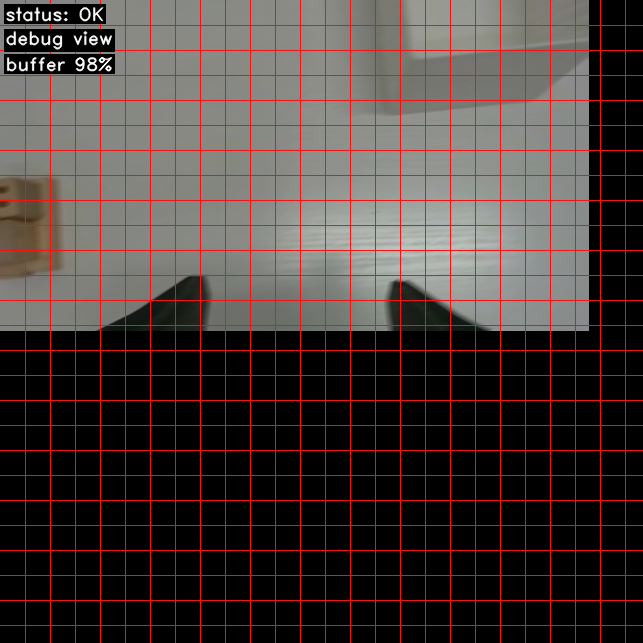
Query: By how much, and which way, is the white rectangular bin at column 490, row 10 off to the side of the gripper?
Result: 0.159 metres to the right
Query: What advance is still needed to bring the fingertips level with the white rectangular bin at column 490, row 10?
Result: 0.287 metres
